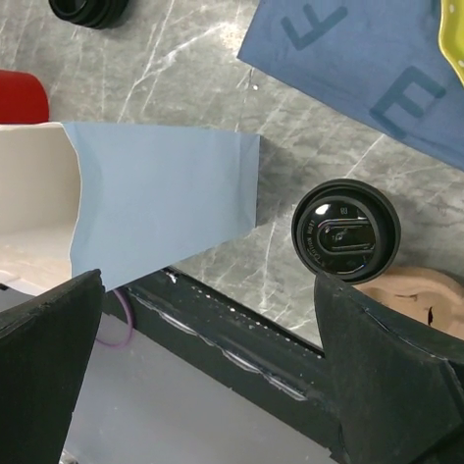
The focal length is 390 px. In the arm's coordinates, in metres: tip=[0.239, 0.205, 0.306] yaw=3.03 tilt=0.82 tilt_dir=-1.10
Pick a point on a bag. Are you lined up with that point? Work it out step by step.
Bag: at (28, 208)
Going straight down, the gripper lands at: (337, 211)
Offset right in the image: about -0.303 m
Offset up in the image: about -0.011 m
Image right, in the arm's axes = (cos(yaw), sin(yaw)) = (cos(3.03), sin(3.03)) = (-0.994, 0.111)
Image up, in the arm's axes = (-sin(yaw), cos(yaw)) = (-0.111, -0.994)
Move = offset right * image right + offset up * image up = -0.303 * (-0.994, 0.111) + (-0.011) * (-0.111, -0.994) = (0.302, -0.023) m
Goal = tip + move = (0.239, 0.205) + (0.302, -0.023) = (0.541, 0.182) m
Length of the move = sqrt(0.302^2 + (-0.023)^2) = 0.303 m
Lined up (within 0.02 m)? 0.303 >= 0.02, so no
